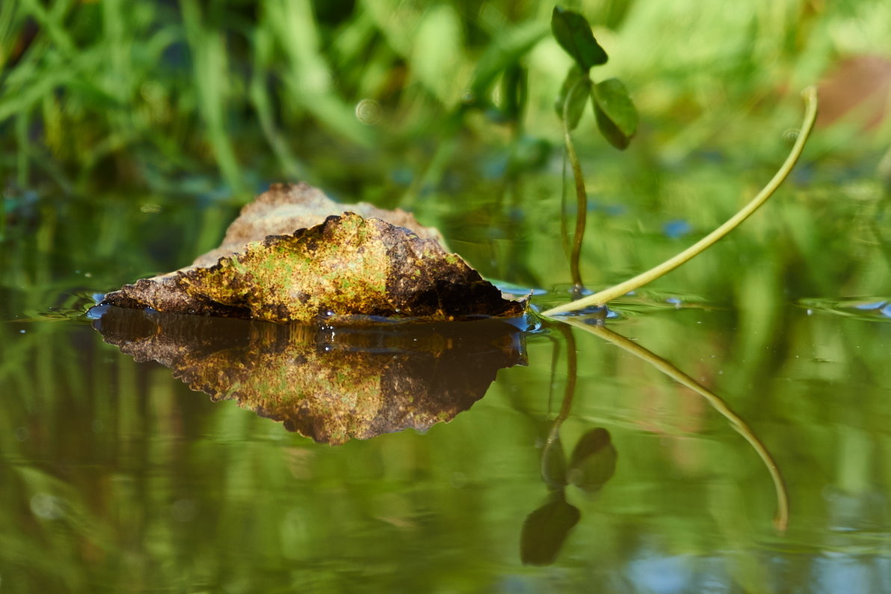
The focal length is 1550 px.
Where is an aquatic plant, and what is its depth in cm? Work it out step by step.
Pixel: (575, 105)
Opposite edges: (580, 14), (580, 292)
Apparent span = 292 - 14 = 278 px
True span ≈ 3.6 cm
Depth = focal length × true span / apparent span = 1550 × 3.6 / 278 = 20.1 cm
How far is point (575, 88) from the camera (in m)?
0.203
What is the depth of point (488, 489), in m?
0.145
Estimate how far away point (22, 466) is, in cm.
14.7
